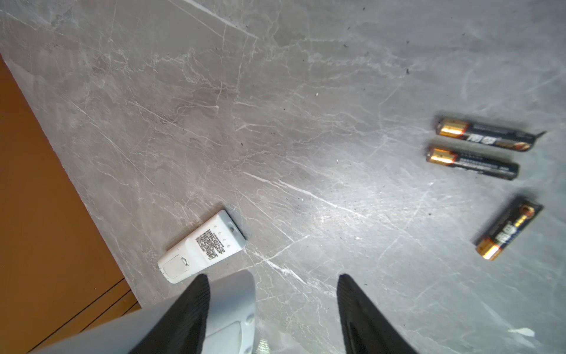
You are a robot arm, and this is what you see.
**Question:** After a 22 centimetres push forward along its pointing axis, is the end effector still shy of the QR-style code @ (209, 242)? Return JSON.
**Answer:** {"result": false}

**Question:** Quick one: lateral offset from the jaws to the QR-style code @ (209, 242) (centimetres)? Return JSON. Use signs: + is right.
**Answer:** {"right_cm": -8.0}

